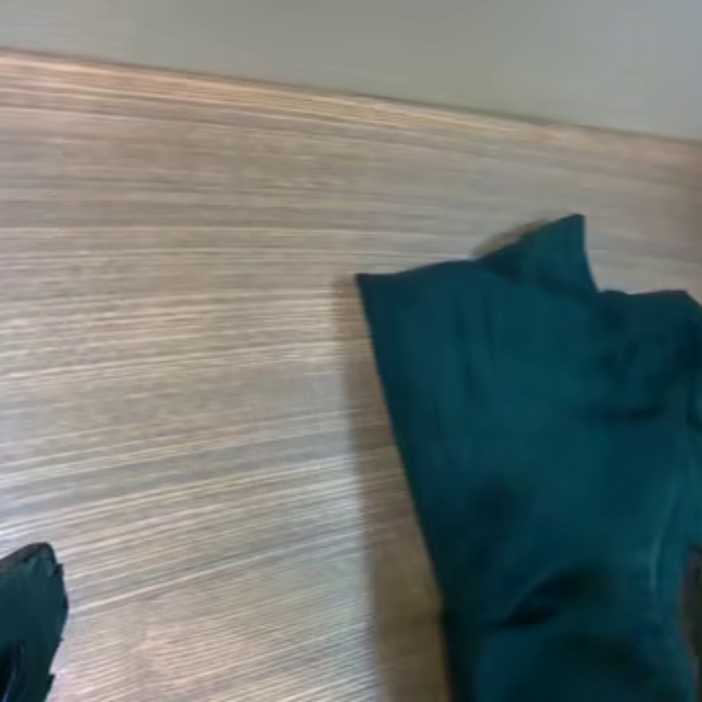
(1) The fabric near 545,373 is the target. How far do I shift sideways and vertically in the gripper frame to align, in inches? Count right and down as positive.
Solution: 4.0, 4.3
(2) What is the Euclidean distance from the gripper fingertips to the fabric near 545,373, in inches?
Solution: 12.1
